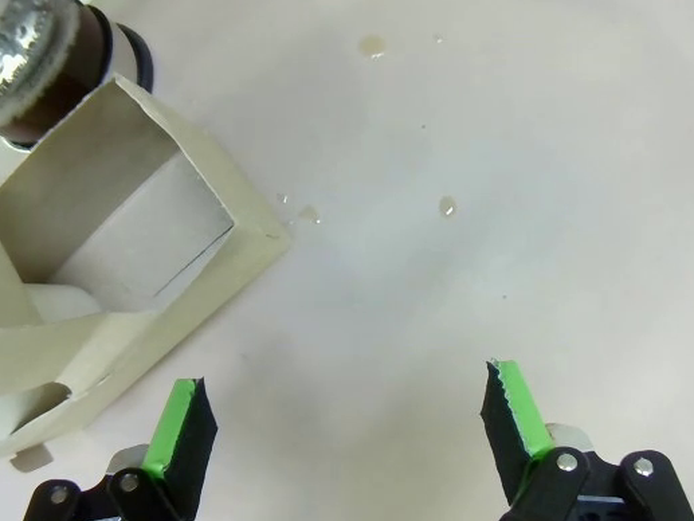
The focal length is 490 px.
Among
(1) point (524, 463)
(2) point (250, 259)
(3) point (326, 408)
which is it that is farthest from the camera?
(3) point (326, 408)

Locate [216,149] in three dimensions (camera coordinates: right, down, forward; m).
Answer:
(-0.065, -0.055, 0.234)

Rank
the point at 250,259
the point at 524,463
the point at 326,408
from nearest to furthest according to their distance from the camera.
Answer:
the point at 524,463
the point at 250,259
the point at 326,408

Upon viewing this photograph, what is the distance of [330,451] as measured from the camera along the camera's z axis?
0.238 m

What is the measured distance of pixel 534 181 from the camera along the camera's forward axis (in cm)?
23.2

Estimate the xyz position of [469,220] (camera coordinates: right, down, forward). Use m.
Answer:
(0.061, -0.020, 0.236)

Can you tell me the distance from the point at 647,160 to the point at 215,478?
0.963ft

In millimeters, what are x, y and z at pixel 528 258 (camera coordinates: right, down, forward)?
(90, -1, 231)

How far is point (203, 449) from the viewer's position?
0.124 meters

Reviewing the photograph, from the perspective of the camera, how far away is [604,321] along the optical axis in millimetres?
224

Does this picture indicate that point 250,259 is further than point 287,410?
No

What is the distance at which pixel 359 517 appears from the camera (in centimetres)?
23.4

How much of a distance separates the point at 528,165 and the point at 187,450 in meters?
0.204

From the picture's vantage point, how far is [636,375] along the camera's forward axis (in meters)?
0.220

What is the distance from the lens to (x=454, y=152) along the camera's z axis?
238mm

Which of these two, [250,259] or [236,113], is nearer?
[250,259]

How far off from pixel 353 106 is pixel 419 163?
0.151 feet

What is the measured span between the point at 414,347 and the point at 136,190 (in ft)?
0.572

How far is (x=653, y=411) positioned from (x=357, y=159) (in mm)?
209

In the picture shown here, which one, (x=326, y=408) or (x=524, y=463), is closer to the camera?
(x=524, y=463)

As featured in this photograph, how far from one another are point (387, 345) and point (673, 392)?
0.161 m

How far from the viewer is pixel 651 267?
8.73 inches

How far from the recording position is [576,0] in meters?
0.233
